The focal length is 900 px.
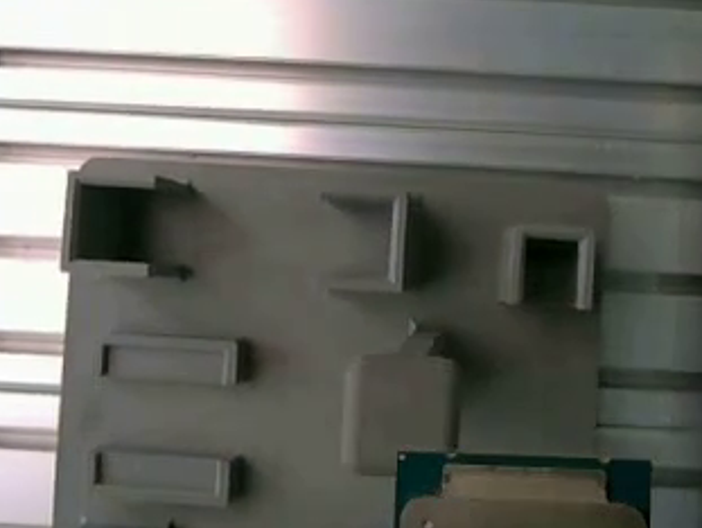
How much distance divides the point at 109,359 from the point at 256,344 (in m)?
0.06

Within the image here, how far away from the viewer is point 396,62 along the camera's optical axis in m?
0.37

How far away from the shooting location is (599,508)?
0.15 m

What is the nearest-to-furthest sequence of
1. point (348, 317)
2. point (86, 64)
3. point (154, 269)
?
1. point (154, 269)
2. point (348, 317)
3. point (86, 64)

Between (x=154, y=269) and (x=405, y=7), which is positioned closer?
(x=154, y=269)

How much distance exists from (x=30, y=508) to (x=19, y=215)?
0.402 ft

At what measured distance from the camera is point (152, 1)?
0.39 meters

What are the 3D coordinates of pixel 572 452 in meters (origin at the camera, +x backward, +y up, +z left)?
(-0.356, -0.076, -0.089)

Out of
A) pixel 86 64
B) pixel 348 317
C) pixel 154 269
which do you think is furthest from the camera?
pixel 86 64

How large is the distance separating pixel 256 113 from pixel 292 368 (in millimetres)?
107

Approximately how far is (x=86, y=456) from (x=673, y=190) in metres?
0.26

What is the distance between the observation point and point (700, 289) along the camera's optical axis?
35.5 cm

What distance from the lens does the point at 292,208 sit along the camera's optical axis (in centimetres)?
37.2

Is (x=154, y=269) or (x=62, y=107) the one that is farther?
(x=62, y=107)

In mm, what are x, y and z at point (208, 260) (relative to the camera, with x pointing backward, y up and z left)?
(-377, 2, 57)

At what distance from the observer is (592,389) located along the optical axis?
0.36 meters

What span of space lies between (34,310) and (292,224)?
11.5 cm

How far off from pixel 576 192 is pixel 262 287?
0.438 feet

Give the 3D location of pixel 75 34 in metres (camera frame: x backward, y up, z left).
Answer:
(-0.391, 0.097, 0.115)

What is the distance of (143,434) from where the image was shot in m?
0.38

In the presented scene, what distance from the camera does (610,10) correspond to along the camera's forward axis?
14.18 inches

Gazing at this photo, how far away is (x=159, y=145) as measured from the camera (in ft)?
1.27
